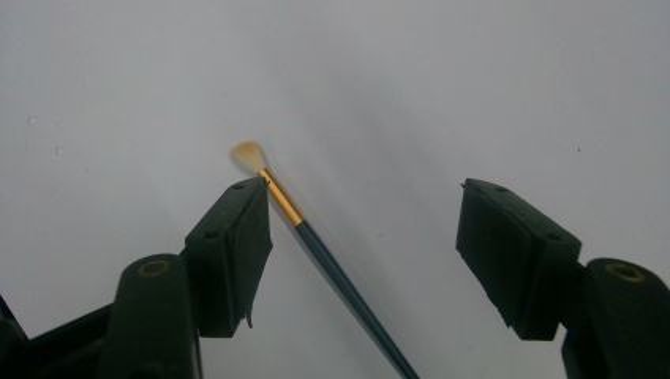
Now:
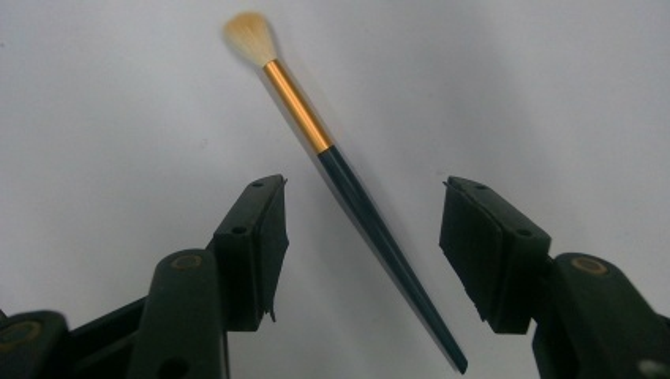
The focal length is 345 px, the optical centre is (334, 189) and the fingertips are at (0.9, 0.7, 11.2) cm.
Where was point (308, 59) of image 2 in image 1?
[286, 166]
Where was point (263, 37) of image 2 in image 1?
[257, 155]
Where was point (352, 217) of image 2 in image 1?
[321, 270]
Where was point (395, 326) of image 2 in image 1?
[364, 358]
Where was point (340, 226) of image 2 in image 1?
[313, 278]
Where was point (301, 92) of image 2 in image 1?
[282, 188]
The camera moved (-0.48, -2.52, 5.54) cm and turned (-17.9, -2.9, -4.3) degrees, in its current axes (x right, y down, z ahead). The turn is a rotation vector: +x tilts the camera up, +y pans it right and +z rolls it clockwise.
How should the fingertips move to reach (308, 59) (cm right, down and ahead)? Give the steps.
Same point in image 1: (286, 166)
Lens distortion: small, but the shift is too small to rely on once the turn is undone
Depth ≈ 12.3 cm
Right of the camera = (x - centre x) * depth / focal length = (308 - 334) * 12.3 / 345 = -0.9 cm
Down from the camera = (y - centre y) * depth / focal length = (59 - 189) * 12.3 / 345 = -4.6 cm
Offset = (right, down, depth) - fingertips = (-0.9, -4.6, 12.3) - (0.9, 0.7, 11.2) = (-1.8, -5.3, 1.1) cm
Between the fingers? no
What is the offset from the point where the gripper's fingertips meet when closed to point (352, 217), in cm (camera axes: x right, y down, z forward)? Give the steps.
Same point in image 1: (321, 270)
Lens distortion: small
With the camera's turn undone = (321, 270) rotated by (17.9, 2.9, 4.3) degrees = (337, 160)
Parallax in y = 160 - 217 = -57 px
Pixels from centre = 160 - 189 = -29 px
Depth = (focal length * move down - pixels from centre * move ahead) / parallax = (345 * (-2.52) - (-29) * 5.54) / (-57) = (-869.4 - (-160.66)) / (-57) = -708.74 / (-57) = 12.4 cm
Right of the camera = (x - centre x) * depth / focal length = (352 - 334) * 12.4 / 345 = 0.6 cm
Down from the camera = (y - centre y) * depth / focal length = (217 - 189) * 12.4 / 345 = 1.0 cm
Offset = (right, down, depth) - fingertips = (0.6, 1.0, 12.4) - (0.9, 0.7, 11.2) = (-0.3, 0.3, 1.2) cm
Between the fingers? maybe
